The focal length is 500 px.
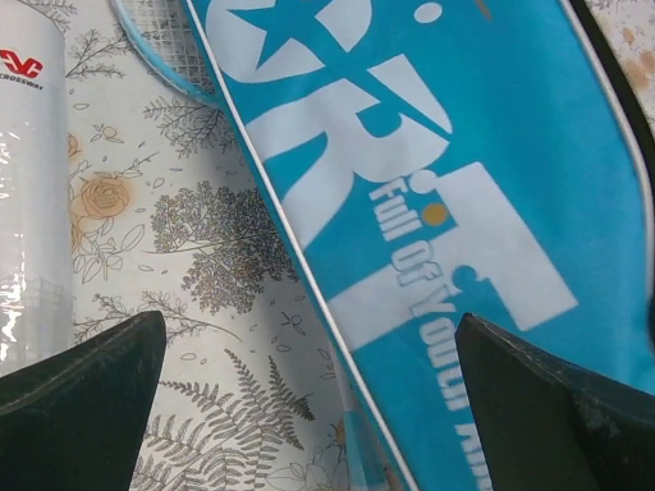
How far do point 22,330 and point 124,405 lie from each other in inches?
5.41

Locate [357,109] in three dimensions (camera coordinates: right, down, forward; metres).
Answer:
(0.016, -0.074, 0.275)

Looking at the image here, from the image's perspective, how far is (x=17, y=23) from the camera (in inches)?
9.88

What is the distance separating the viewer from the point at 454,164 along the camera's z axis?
0.25 metres

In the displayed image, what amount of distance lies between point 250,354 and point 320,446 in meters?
0.07

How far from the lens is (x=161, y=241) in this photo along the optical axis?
1.016 feet

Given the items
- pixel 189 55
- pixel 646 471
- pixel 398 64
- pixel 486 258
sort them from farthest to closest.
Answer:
pixel 189 55 > pixel 398 64 > pixel 486 258 > pixel 646 471

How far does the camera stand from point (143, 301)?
295mm

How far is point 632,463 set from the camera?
68 millimetres

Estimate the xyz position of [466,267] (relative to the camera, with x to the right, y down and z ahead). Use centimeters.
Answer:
(6.5, 1.1, 23.5)

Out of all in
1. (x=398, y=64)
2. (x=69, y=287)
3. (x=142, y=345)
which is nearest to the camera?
(x=142, y=345)

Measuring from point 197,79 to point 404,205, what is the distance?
19.0 centimetres

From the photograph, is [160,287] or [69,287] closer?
[69,287]

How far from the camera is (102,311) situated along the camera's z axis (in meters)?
0.28

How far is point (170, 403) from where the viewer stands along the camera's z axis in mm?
283

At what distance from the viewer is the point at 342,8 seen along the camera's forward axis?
0.979ft

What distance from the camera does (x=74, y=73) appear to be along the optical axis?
12.55 inches

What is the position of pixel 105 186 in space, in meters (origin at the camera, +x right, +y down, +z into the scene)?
(-0.136, -0.036, 0.306)

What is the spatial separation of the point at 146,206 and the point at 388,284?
164 mm

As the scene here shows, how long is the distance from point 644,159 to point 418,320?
0.12m

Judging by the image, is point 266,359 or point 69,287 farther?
point 266,359

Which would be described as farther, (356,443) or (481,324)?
(356,443)

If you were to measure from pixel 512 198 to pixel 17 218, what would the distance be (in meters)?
0.23
